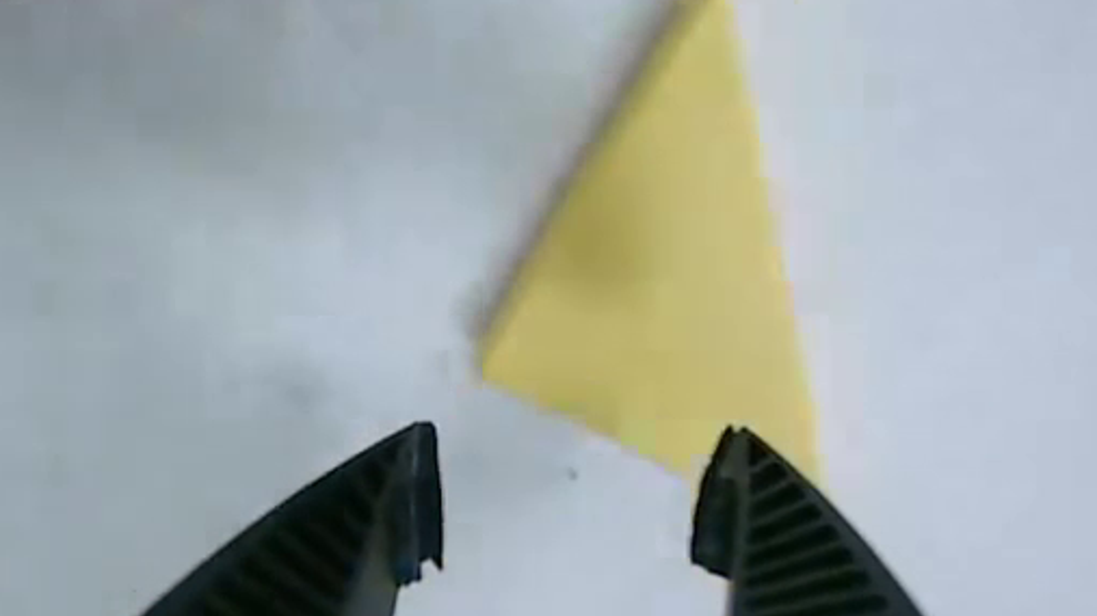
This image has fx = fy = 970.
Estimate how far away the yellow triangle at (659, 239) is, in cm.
14.7
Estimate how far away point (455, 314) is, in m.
0.156
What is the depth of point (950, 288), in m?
0.150
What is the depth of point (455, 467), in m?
0.170
